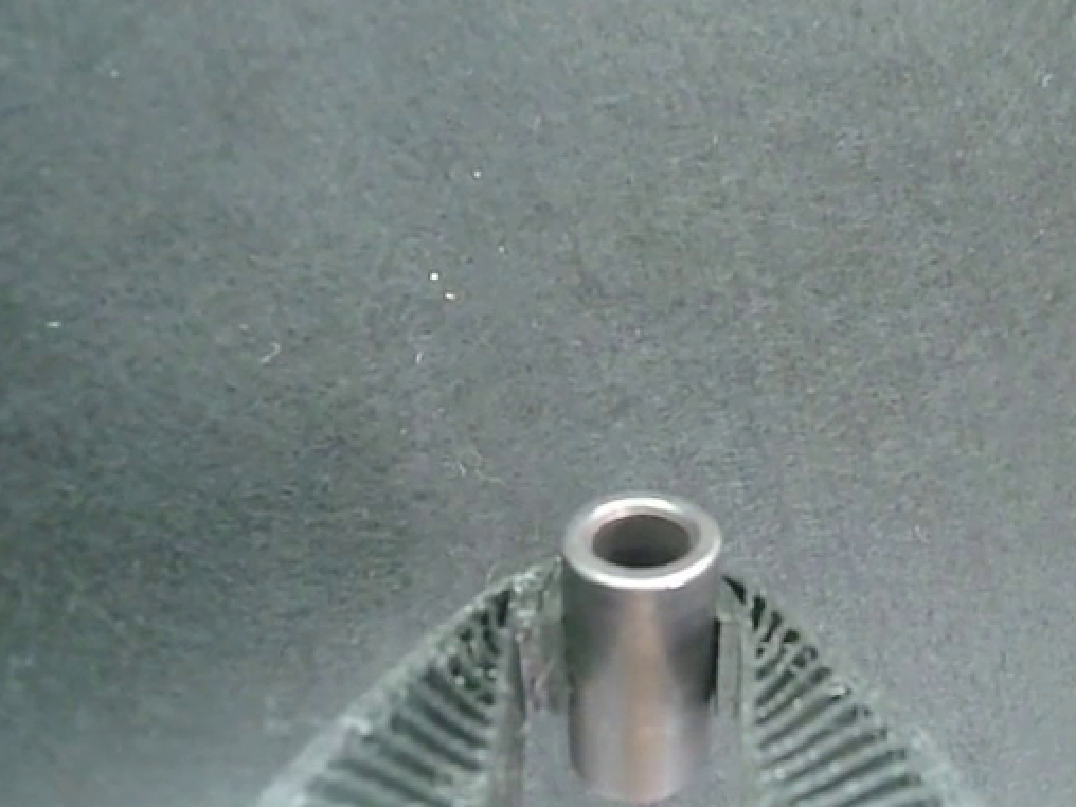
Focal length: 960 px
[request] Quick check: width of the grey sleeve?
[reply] 1.9 centimeters
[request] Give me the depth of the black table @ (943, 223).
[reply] 21.1 centimeters
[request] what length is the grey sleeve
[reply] 4.0 centimeters
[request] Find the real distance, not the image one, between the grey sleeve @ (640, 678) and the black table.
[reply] 13.7 centimeters
